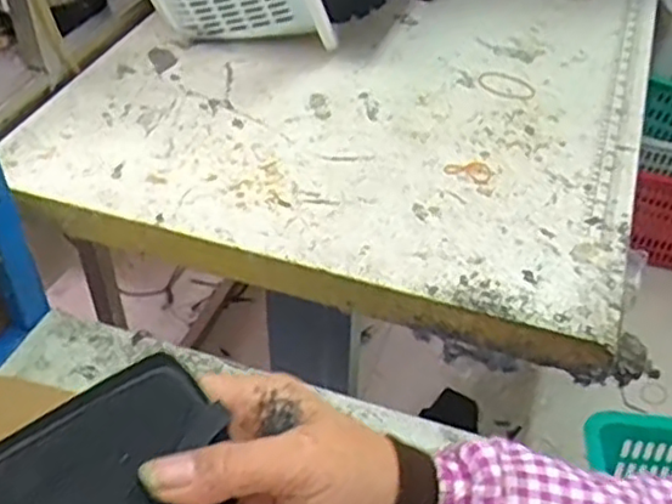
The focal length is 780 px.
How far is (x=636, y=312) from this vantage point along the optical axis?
1583 millimetres

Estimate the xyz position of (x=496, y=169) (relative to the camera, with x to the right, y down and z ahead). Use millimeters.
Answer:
(141, -72, 687)

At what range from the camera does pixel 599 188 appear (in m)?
0.672

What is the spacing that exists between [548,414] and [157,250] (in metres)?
0.936

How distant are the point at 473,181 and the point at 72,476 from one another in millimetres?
466

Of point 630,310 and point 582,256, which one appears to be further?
point 630,310

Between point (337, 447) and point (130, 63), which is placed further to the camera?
point (130, 63)

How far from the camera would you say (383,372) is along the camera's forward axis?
143.1cm

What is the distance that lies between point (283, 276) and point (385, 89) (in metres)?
0.274

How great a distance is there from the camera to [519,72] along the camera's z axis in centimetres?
82.8

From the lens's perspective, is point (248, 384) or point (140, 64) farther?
point (140, 64)

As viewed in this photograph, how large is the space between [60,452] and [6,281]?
343 mm

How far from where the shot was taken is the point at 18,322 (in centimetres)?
62.0

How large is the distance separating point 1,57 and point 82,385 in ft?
1.386

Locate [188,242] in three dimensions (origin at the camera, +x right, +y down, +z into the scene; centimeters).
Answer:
(-11.5, -0.8, 61.1)

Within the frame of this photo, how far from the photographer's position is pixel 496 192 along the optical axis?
666 mm

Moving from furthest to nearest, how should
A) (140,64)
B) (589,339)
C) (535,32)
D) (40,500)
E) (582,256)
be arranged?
(535,32) > (140,64) > (582,256) > (589,339) > (40,500)

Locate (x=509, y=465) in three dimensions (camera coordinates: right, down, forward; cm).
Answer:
(7.5, 9.2, 33.5)

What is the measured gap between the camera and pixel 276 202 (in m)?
0.644

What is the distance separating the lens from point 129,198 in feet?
2.100

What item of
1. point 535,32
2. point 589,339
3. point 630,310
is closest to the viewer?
point 589,339

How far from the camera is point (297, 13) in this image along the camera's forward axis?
0.794m

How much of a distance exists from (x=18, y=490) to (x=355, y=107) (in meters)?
0.551
